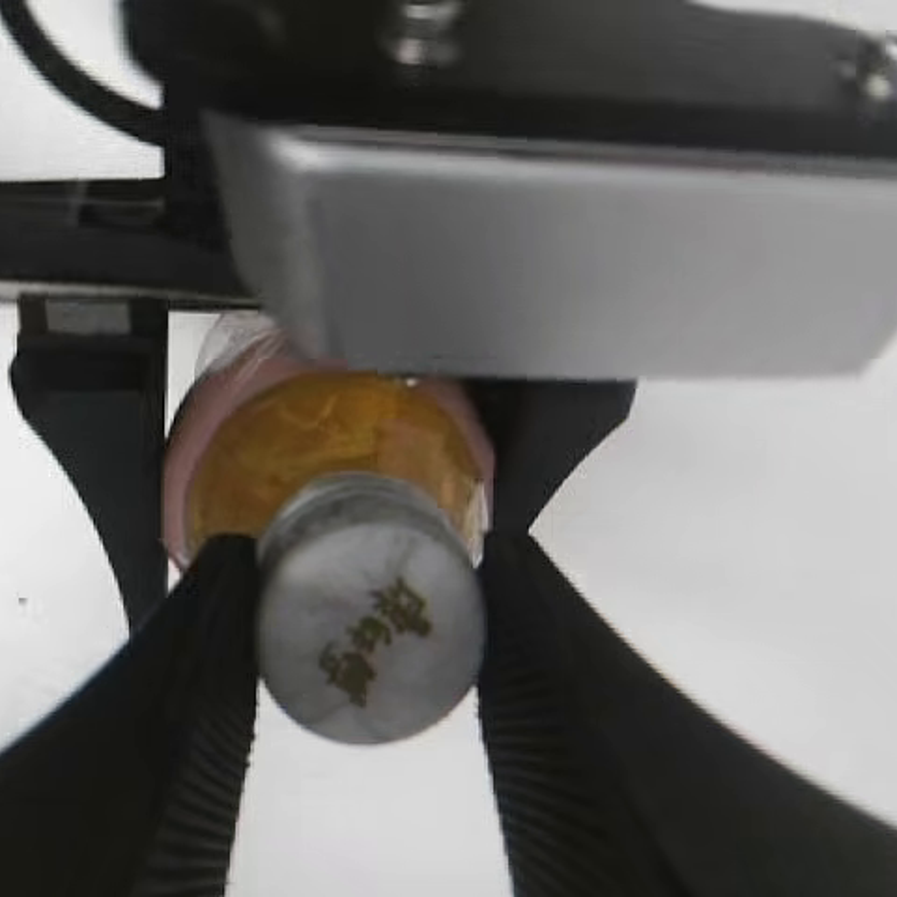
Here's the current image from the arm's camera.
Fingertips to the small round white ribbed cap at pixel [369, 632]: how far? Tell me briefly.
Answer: 1.1 cm.
